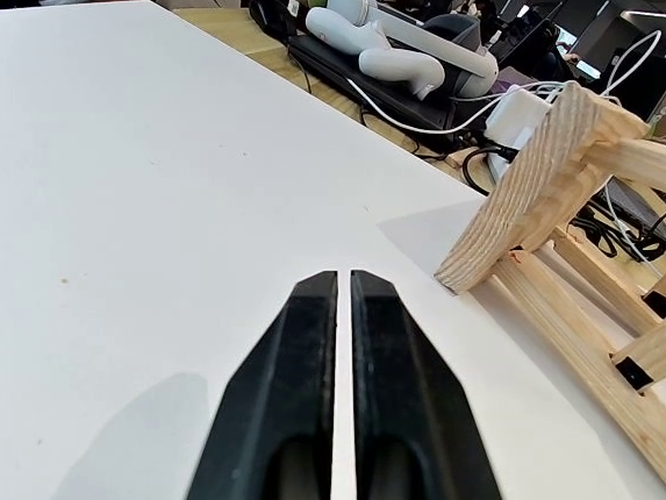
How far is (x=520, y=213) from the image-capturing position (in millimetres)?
215

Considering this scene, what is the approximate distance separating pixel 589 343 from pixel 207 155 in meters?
0.276

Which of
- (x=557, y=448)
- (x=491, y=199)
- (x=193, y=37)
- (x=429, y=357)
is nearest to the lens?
(x=429, y=357)

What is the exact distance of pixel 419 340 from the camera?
0.069 meters

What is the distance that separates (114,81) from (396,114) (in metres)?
0.338

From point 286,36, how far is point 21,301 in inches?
20.70

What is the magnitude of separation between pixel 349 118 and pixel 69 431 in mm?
397

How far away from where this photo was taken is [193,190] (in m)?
0.222

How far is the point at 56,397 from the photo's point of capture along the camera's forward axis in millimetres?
119

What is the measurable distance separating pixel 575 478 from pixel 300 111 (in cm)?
36.8

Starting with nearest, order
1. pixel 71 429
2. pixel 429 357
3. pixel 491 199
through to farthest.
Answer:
1. pixel 429 357
2. pixel 71 429
3. pixel 491 199

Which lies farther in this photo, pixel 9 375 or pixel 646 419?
pixel 646 419

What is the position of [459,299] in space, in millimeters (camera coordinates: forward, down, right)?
(251, 36, 92)

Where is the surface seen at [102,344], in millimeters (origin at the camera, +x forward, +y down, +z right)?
(137, 37, -88)

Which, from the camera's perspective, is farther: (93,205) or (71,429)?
(93,205)

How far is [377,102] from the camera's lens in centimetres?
48.9

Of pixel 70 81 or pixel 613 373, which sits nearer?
pixel 613 373

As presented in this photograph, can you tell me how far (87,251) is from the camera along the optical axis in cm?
16.3

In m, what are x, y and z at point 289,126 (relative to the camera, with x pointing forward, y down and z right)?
(0.343, -0.117, -0.040)

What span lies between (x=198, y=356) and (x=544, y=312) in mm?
205

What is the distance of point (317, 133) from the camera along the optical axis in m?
0.359

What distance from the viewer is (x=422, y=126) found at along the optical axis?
1.618ft

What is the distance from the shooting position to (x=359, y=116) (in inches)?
18.46
